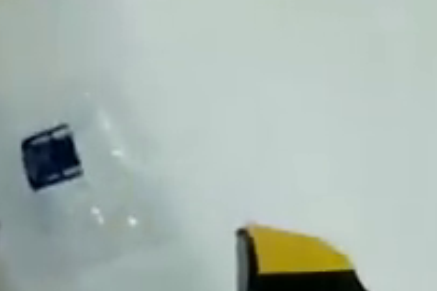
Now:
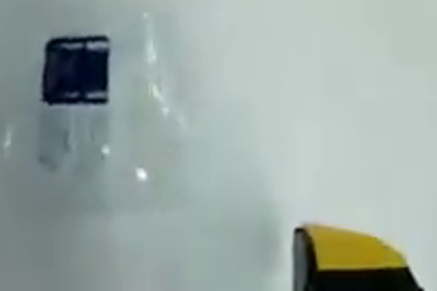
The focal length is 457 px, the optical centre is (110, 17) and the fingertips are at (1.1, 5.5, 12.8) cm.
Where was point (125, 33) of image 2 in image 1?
[79, 114]
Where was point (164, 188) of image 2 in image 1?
[152, 225]
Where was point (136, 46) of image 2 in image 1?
[90, 121]
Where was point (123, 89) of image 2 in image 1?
[92, 159]
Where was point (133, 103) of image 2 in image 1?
[103, 167]
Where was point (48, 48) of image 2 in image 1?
[23, 147]
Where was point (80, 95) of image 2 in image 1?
[60, 175]
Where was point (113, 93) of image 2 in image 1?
[85, 165]
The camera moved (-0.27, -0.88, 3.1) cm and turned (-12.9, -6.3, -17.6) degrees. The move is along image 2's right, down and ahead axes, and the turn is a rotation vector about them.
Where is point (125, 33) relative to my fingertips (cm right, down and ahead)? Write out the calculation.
In image 1: (79, 114)
Lens distortion: too large to triangulate
Depth by eye ~ 15.1 cm
Right of the camera = (x - centre x) * depth / focal length = (125 - 110) * 15.1 / 457 = 0.5 cm
Down from the camera = (y - centre y) * depth / focal length = (33 - 17) * 15.1 / 457 = 0.5 cm
From the fingertips = (right, down, depth) - fingertips = (0.5, 0.5, 15.1) - (1.1, 5.5, 12.8) = (-0.6, -5.0, 2.3) cm
Would the fingertips close on that exact spot? no
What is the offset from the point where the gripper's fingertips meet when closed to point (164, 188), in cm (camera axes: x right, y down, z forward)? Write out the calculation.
In image 1: (152, 225)
Lens distortion: too large to triangulate
Depth by eye ~ 13.5 cm
Right of the camera ~ 1.7 cm
Down from the camera ~ 5.3 cm
From the fingertips = (right, down, depth) - fingertips = (1.7, 5.3, 13.5) - (1.1, 5.5, 12.8) = (0.6, -0.2, 0.7) cm
Would the fingertips close on that exact spot? maybe
